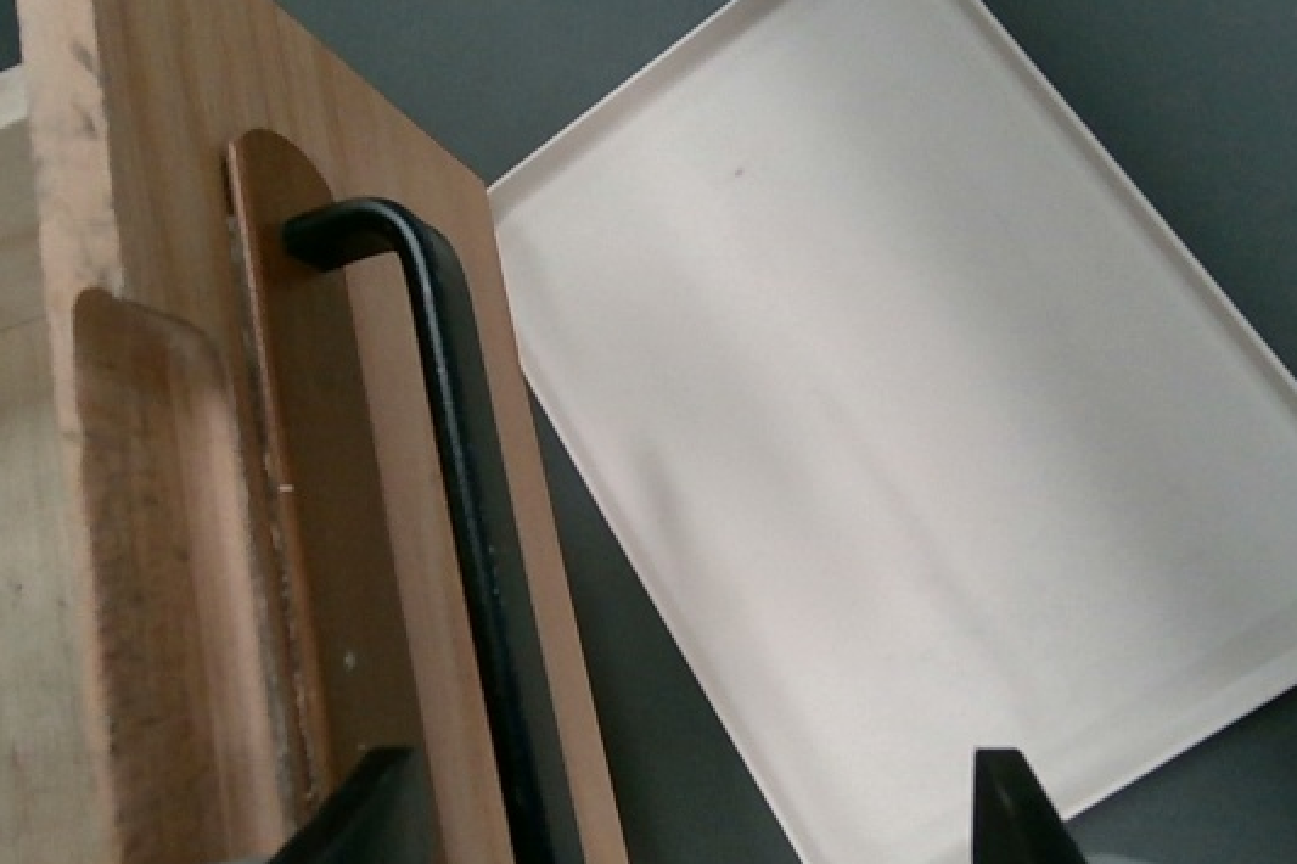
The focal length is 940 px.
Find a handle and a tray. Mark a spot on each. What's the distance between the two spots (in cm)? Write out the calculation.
Handle: at (341, 234), depth ≈ 17.5 cm
Tray: at (955, 478), depth ≈ 40.0 cm
Gap in the image plane ≈ 17.4 cm
Depth gap = 40.0 − 17.5 = 22.5 cm
Straight-line distance = √(gap in the image plane² + depth gap²) = √(17.4² + 22.5²) = 28.4 cm
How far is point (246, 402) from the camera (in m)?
0.159
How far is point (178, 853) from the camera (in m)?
0.132
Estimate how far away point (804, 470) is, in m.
0.418
